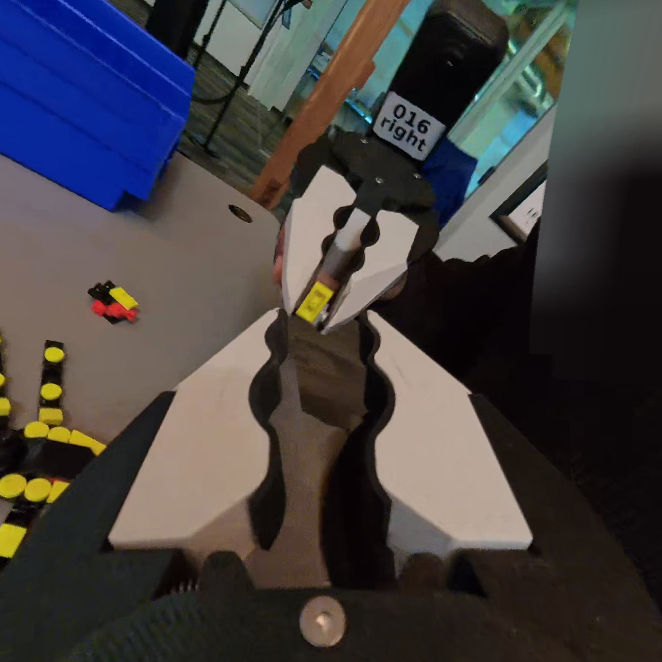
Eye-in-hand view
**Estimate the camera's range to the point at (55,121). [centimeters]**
It's about 28.7 cm away.

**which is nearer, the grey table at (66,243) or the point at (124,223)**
That's the grey table at (66,243).

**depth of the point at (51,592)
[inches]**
About 2.1 in.

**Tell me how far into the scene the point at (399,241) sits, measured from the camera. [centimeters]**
About 21.1 cm from the camera.

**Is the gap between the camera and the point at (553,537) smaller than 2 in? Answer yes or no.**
no

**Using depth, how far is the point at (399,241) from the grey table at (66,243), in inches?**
Around 9.0 in, point to point.

